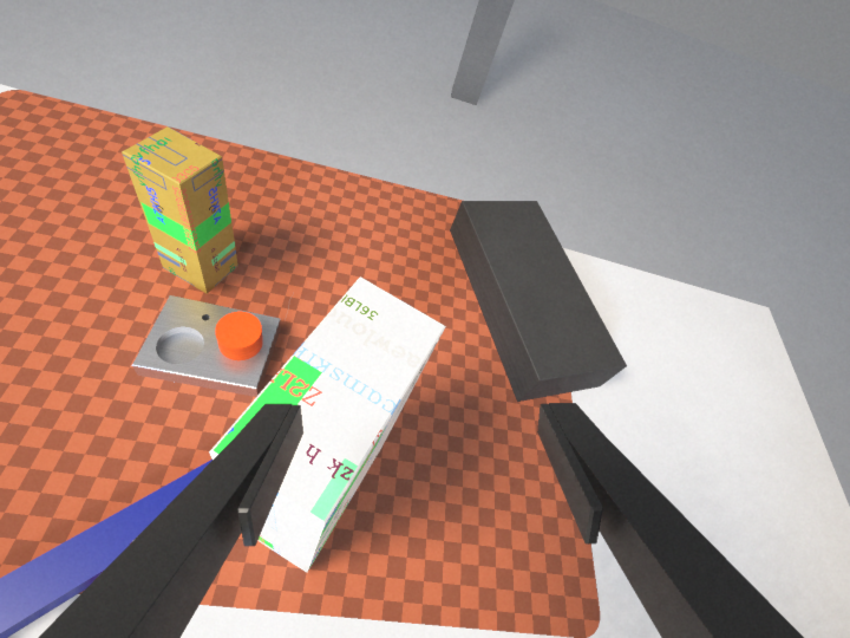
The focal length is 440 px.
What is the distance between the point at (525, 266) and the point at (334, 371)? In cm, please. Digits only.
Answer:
29.7
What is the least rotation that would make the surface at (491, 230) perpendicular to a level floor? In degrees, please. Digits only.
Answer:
90
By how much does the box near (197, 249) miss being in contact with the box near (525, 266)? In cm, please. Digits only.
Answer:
22.1
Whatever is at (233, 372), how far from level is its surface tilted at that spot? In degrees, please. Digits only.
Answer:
0
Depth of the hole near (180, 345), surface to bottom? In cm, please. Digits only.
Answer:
0.8
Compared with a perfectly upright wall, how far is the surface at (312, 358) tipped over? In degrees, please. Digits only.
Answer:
90
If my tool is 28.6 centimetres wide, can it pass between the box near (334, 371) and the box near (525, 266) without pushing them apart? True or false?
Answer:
False
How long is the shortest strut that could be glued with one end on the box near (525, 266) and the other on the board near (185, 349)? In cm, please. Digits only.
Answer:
19.1
